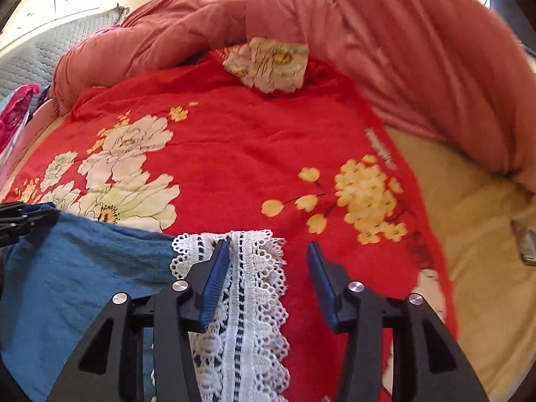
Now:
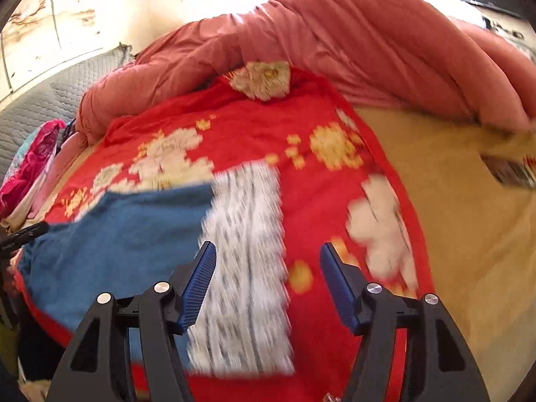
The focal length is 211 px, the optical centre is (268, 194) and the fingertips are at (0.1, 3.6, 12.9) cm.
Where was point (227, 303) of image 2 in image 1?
out of view
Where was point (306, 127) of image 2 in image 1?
[326, 151]
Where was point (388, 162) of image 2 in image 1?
[433, 235]
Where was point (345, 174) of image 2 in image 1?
[382, 252]
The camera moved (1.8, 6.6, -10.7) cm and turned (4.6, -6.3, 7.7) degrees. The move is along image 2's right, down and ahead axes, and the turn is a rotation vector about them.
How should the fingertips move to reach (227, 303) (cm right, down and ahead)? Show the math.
Same point in image 1: out of view, so can't triangulate
Estimated depth ≈ 12.8 cm
Right of the camera ≈ -2.8 cm
Down from the camera ≈ 7.4 cm
From the fingertips = (right, down, depth) - fingertips = (-2.8, 7.4, 12.8) - (0.1, 3.6, 12.9) = (-2.9, 3.8, -0.1) cm
Between the fingers? no
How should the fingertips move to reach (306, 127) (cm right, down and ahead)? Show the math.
Same point in image 1: (326, 151)
Lens distortion: small
Corrected for the turn = (326, 151) rotated by (-4.6, 6.3, -7.7) degrees = (345, 158)
Disparity in x = 345 - 306 = 39 px
Pixels from centre = 345 - 268 = 77 px
Depth = (focal length * move right - pixels from centre * move ahead) / disparity = (211 * 1.8 - 77 * (-10.7)) / 39 = (379.8 - (-823.9)) / 39 = 1203.7 / 39 = 30.9 cm
Right of the camera ≈ 5.9 cm
Down from the camera ≈ -10.3 cm
From the fingertips = (right, down, depth) - fingertips = (5.9, -10.3, 30.9) - (0.1, 3.6, 12.9) = (5.8, -13.9, 18.0) cm
Between the fingers? no
